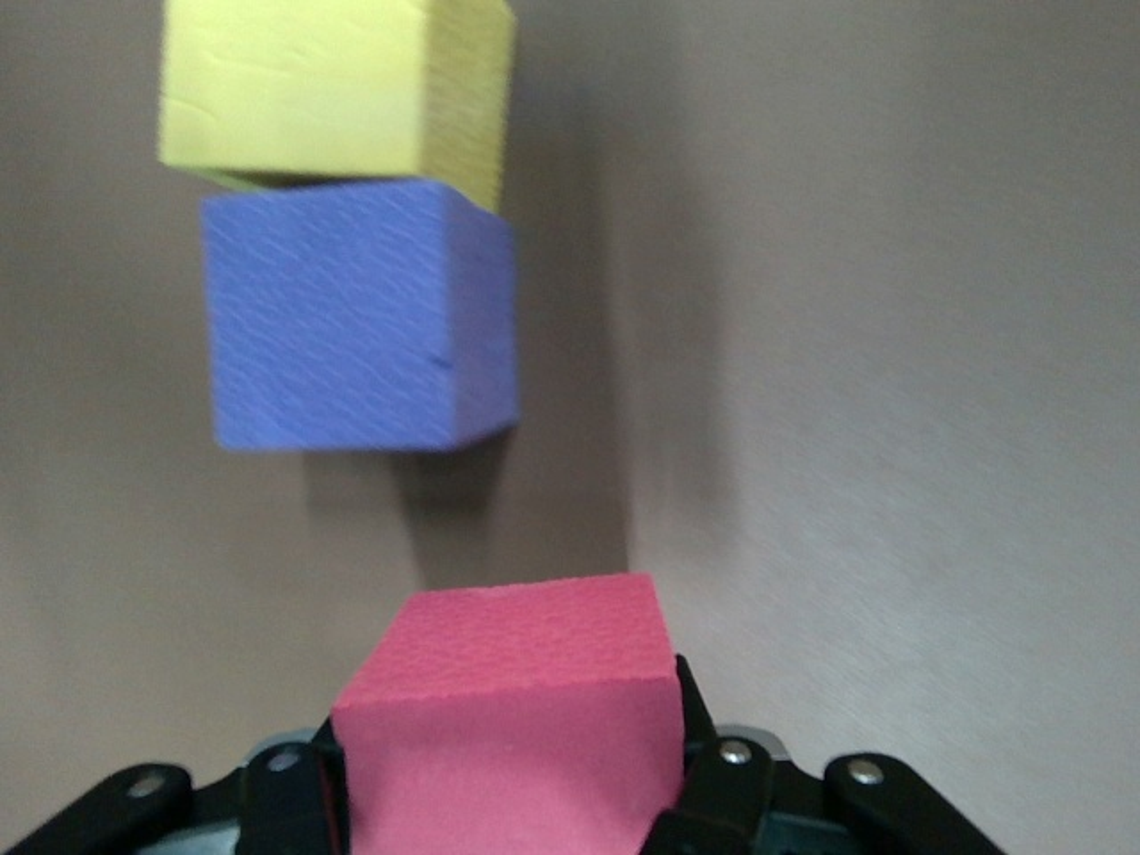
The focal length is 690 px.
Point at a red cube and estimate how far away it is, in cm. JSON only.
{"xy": [508, 704], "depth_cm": 11.1}
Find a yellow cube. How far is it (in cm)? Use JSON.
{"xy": [330, 91], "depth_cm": 14.6}
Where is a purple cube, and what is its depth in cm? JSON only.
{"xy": [358, 312], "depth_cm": 14.9}
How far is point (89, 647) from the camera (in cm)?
24.4
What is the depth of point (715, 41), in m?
0.189
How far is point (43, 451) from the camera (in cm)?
23.9
